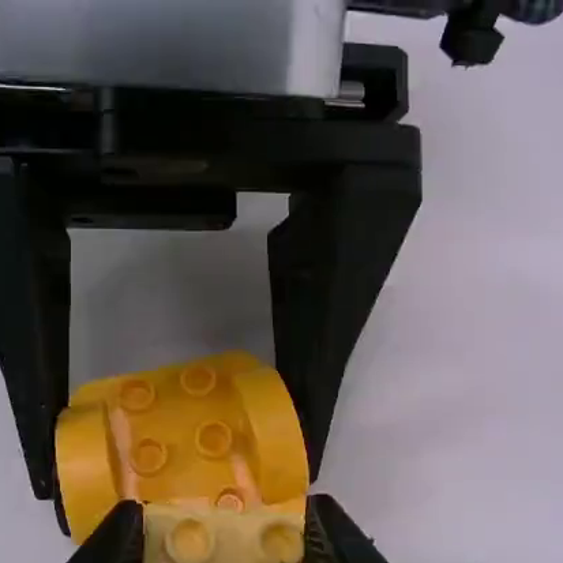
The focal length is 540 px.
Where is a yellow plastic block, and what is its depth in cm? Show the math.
Location: (201, 432)
Endpoints: (57, 464), (298, 422)
Size in pixels = sqrt((298 - 57)^2 + (464 - 422)^2) = 245 px
Actual size ≈ 5.4 cm
Depth = focal length * actual size / size in pixels = 540 * 5.4 / 245 = 11.9 cm
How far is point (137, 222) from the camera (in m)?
0.145
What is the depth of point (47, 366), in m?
0.117
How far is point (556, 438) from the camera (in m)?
0.159
